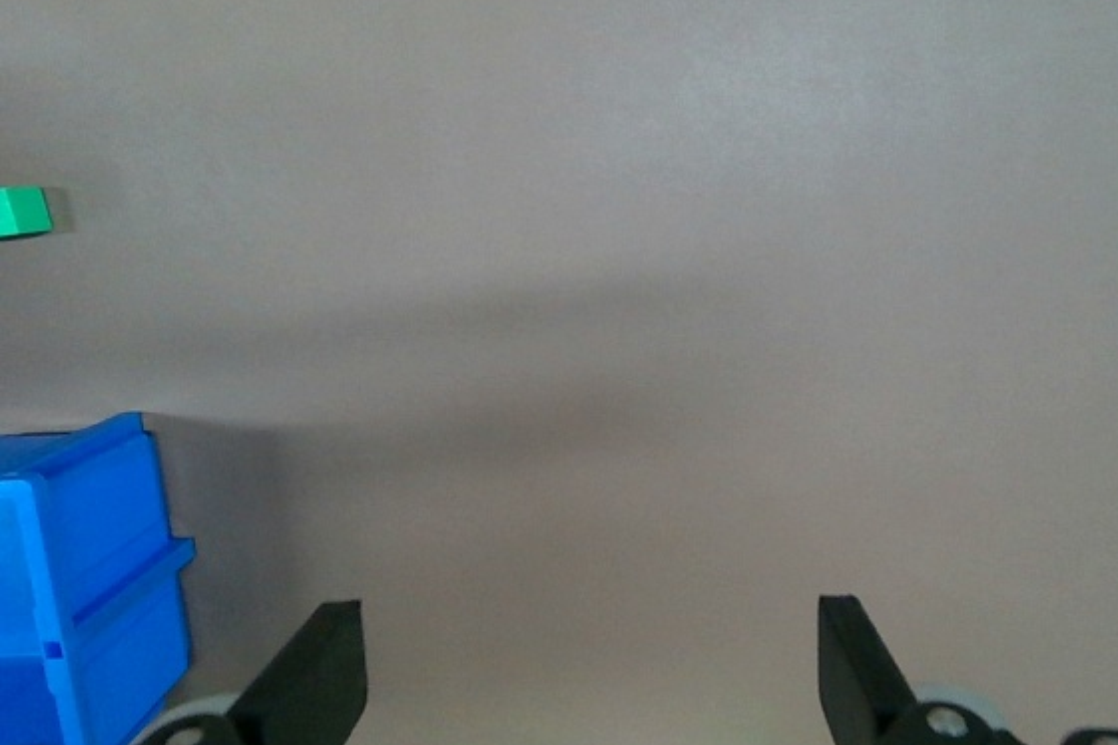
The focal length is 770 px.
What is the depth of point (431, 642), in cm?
67.4
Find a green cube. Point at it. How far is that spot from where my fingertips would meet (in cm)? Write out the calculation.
Where the fingertips would meet: at (592, 612), depth ≈ 16.4 cm
Green cube: at (22, 210), depth ≈ 58.8 cm
Forward = object depth − fingertip depth = 58.8 − 16.4 = 42.4 cm
Right of the fingertips ≈ -46.6 cm
Down from the fingertips ≈ -15.4 cm
Distance = √(forward² + right² + down²) = √(42.4² + (-46.6)² + (-15.4)²) = 64.9 cm
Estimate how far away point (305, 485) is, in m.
0.650
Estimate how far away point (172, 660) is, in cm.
65.0
